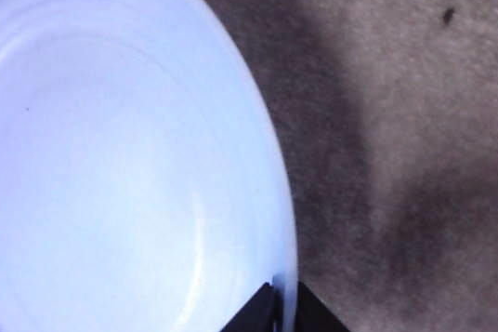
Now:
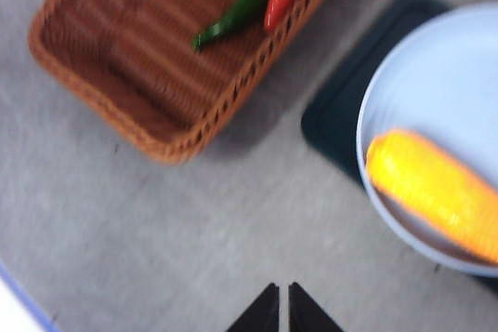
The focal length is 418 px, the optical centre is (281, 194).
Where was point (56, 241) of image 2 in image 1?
out of view
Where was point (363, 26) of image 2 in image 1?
out of view
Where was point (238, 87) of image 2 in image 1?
out of view
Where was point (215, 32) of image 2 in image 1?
out of view
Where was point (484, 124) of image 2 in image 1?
out of view
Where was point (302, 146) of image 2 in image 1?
out of view
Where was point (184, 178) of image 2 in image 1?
out of view
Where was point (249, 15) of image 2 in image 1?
out of view
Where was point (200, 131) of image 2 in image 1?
out of view
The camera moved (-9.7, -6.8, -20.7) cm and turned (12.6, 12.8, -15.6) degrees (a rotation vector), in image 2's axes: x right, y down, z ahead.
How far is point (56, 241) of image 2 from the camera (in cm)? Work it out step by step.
In image 1: out of view, so can't triangulate
Estimated depth ≈ 38.8 cm
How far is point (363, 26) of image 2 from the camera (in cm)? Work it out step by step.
In image 1: out of view, so can't triangulate
Estimated depth ≈ 37.7 cm
